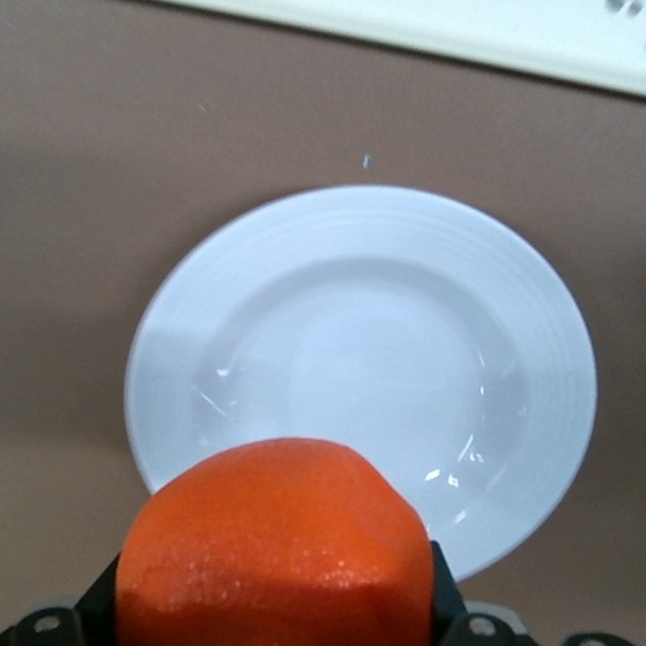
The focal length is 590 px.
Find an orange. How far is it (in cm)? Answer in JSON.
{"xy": [274, 578], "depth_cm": 11.3}
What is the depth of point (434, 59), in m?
0.24
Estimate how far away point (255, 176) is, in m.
0.26
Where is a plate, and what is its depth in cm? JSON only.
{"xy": [381, 319], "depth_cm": 28.0}
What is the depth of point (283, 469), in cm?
12.9
